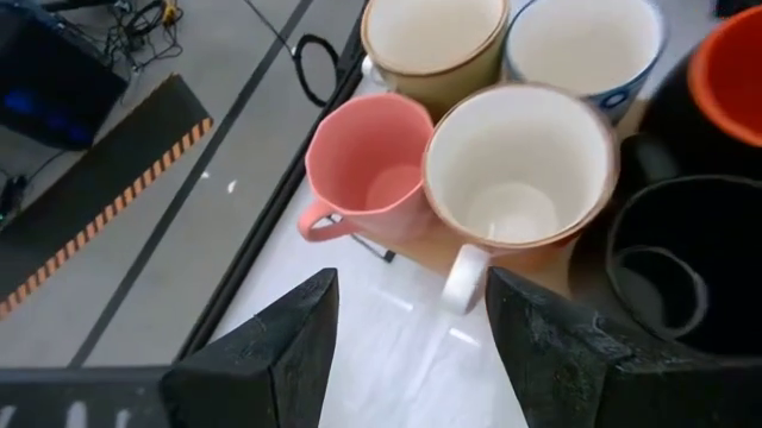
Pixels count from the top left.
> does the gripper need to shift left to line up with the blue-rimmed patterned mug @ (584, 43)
No.
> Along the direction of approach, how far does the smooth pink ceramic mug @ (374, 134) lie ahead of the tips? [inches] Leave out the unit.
7.4
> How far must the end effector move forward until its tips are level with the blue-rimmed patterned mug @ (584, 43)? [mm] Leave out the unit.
146
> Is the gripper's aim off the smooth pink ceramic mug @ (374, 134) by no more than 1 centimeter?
No.
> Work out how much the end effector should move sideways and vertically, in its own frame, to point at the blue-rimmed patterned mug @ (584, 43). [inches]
right 4.1; up 3.0
